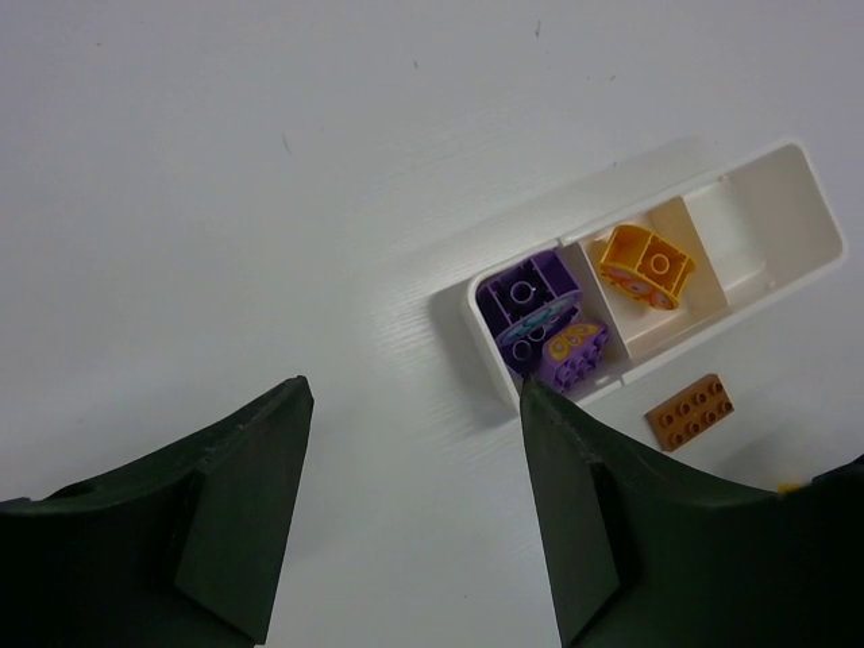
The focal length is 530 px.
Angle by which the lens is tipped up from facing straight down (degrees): 12 deg
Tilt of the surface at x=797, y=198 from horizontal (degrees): 83 deg
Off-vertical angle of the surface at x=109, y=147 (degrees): 90 deg
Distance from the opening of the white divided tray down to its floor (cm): 5.7 centimeters
